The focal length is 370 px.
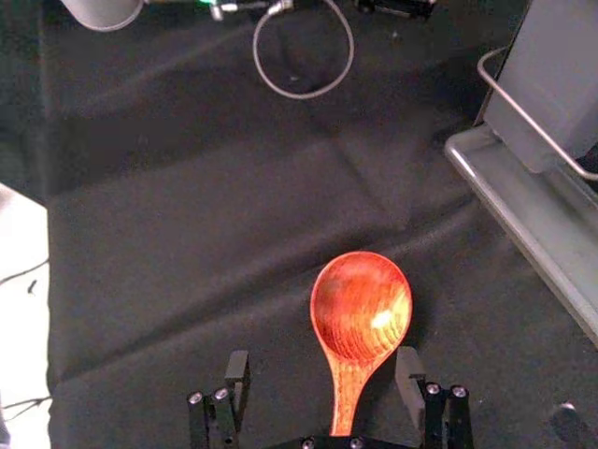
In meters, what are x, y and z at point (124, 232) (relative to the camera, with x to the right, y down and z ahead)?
(-0.145, 0.006, 0.305)

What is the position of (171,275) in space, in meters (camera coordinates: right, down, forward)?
(-0.097, 0.038, 0.281)

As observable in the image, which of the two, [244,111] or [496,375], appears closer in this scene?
[496,375]

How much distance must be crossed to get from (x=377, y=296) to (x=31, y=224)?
0.303 metres

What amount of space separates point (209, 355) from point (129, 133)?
237mm

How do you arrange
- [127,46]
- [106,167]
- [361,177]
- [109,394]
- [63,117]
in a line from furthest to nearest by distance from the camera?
[127,46], [63,117], [106,167], [361,177], [109,394]

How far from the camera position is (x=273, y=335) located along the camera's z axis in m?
0.249

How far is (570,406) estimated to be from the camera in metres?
0.209

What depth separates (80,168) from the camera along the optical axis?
13.61 inches

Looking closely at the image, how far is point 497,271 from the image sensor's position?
250 mm

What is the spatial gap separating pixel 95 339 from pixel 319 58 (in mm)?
325

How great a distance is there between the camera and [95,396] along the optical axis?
24.5 centimetres

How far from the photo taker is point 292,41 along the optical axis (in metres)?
0.396

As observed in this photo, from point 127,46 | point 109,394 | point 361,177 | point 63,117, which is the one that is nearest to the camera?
point 109,394

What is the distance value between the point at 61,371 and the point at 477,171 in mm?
334

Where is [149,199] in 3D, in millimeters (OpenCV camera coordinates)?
(-129, -22, 318)

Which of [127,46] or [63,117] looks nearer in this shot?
[63,117]

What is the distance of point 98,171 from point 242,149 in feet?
0.451

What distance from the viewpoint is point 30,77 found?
0.426 metres

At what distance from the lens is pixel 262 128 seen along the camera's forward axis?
341 millimetres

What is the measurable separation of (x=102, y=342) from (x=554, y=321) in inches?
12.02

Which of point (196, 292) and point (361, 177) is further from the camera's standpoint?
point (361, 177)

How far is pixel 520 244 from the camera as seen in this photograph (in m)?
0.253
